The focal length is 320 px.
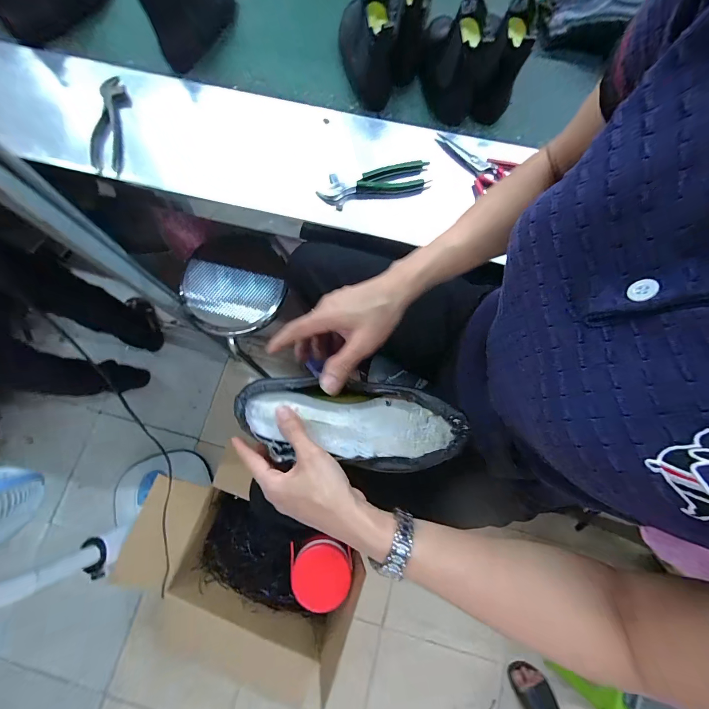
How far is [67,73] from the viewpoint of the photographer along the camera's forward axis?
627 mm

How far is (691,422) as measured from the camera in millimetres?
141

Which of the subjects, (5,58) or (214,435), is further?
(214,435)

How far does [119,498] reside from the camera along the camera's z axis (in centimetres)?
110.0

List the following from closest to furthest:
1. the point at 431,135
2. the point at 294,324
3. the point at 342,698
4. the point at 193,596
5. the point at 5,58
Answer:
1. the point at 294,324
2. the point at 431,135
3. the point at 5,58
4. the point at 193,596
5. the point at 342,698

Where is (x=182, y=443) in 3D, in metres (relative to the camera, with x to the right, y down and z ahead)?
(-0.624, 0.320, 1.159)

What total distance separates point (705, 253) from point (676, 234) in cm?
1.5

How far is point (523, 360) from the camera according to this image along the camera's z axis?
8.81 inches

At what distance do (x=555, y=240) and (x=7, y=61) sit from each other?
1.051 metres

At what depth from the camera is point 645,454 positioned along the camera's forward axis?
0.150 metres

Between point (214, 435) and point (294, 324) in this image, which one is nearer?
point (294, 324)

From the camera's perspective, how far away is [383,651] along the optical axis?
1081 mm

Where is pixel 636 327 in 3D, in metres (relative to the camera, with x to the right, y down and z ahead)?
(0.146, -0.014, 0.166)

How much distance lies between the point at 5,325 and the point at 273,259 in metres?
0.737

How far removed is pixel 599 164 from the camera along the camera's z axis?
177 mm

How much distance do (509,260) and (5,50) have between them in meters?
1.016

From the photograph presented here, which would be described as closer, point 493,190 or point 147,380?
point 493,190

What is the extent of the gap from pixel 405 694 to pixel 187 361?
1369 millimetres

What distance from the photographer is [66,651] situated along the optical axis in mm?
996

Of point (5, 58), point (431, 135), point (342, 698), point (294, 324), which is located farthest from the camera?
point (342, 698)

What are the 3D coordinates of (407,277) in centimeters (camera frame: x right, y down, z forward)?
(5.0, -7.3, 30.3)

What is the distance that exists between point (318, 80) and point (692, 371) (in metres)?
0.786

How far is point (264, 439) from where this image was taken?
0.326 m
